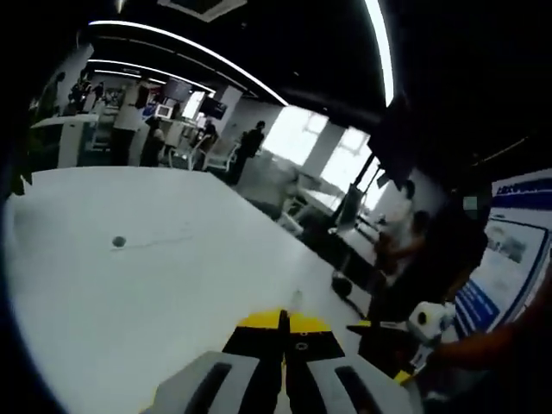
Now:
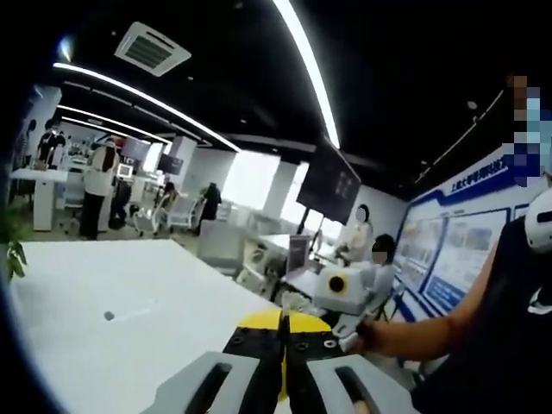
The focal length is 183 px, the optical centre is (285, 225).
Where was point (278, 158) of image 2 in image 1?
[326, 118]
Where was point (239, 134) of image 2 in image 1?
[289, 88]
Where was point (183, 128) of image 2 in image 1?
[229, 77]
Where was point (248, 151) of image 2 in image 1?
[296, 107]
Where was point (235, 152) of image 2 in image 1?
[283, 106]
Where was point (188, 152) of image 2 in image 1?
[232, 100]
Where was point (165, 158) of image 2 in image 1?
[208, 101]
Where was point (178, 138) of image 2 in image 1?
[223, 87]
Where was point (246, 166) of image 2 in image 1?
[291, 121]
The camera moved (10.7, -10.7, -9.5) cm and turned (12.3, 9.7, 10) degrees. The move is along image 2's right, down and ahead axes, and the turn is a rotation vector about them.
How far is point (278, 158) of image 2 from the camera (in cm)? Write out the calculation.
Same point in image 1: (326, 118)
Lens distortion: too large to triangulate
Depth ~ 521.0 cm
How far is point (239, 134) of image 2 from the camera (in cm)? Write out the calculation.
Same point in image 1: (289, 88)
Lens distortion: too large to triangulate
Depth ~ 445.4 cm
